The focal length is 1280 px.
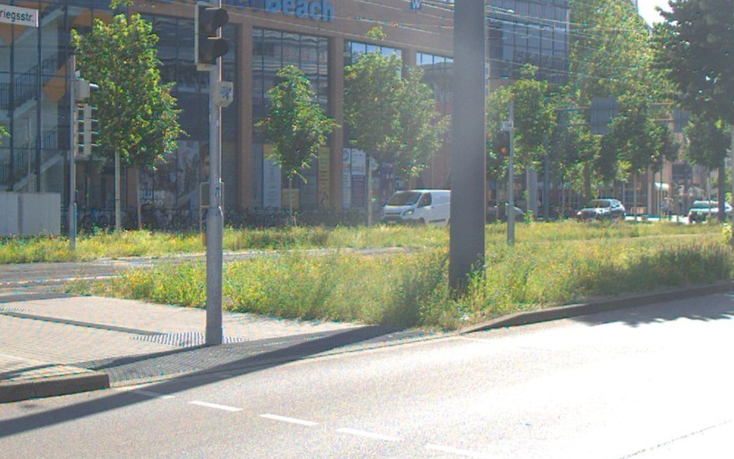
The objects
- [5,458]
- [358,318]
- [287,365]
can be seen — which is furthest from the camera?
[358,318]

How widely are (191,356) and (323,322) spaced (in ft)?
10.9

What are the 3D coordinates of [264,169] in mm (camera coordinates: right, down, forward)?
(-5628, -3139, 70714)

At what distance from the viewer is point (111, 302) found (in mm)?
16301

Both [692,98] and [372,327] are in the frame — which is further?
[692,98]

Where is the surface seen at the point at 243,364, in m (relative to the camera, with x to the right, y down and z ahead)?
(-1.07, 1.12, 11.08)

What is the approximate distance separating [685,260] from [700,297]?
1.55 meters

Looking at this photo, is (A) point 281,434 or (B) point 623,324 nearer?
(A) point 281,434

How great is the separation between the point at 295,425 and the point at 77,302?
8315 mm

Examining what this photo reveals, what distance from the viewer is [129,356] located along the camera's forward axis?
1111 centimetres

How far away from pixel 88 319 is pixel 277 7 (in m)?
57.9

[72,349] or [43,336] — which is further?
[43,336]

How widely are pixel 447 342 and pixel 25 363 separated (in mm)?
4652

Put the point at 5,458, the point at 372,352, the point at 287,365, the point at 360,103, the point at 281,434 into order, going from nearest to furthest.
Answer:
the point at 5,458
the point at 281,434
the point at 287,365
the point at 372,352
the point at 360,103

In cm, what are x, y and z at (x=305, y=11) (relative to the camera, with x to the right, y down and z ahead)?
(-347, -1174, 7228)

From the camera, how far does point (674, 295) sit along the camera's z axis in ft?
60.6

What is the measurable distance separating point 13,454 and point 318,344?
18.1ft

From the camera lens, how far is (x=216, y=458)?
7.37 metres

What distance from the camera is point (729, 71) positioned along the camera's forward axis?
2431cm

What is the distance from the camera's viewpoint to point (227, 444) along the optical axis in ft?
25.7

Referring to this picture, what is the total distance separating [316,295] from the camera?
15279 millimetres

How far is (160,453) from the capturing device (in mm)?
7492

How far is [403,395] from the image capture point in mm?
9824
